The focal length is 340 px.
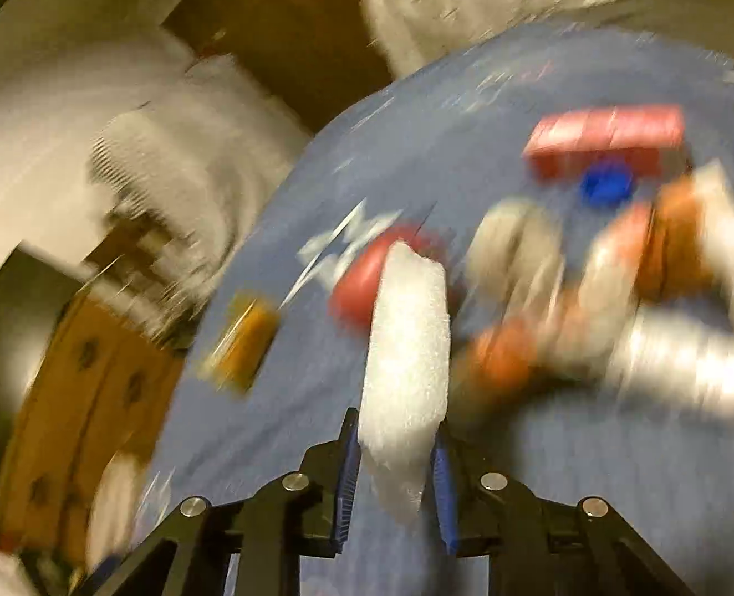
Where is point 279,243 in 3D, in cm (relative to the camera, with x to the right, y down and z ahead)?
(-14.0, -8.8, 52.8)

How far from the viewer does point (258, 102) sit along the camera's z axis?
1961 millimetres

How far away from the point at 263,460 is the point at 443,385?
6.85 inches

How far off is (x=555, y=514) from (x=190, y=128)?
1.838 metres

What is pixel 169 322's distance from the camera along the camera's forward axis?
1.066 metres

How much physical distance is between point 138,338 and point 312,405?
99.3 centimetres

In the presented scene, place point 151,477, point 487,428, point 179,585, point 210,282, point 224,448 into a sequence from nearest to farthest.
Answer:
point 179,585
point 487,428
point 224,448
point 151,477
point 210,282

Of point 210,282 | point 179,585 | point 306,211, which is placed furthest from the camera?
point 210,282

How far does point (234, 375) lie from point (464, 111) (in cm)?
46.3

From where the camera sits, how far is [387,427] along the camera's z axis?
106mm

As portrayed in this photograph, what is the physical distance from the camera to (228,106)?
5.538 ft

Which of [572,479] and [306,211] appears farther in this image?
[306,211]

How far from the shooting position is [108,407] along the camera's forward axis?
763 millimetres

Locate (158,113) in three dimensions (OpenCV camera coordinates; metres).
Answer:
(-1.034, -0.927, 1.261)

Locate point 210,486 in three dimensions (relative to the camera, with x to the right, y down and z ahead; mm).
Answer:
(-143, 162, 245)

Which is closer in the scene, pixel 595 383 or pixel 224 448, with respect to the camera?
pixel 595 383

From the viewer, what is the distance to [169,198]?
1230mm

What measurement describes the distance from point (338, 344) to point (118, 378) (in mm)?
958

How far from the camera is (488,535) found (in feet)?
0.183

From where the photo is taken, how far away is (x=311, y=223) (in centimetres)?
48.9

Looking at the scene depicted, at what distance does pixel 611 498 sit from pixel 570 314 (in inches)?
2.95

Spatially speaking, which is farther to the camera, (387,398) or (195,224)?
(195,224)

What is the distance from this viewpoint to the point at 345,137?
0.766 metres
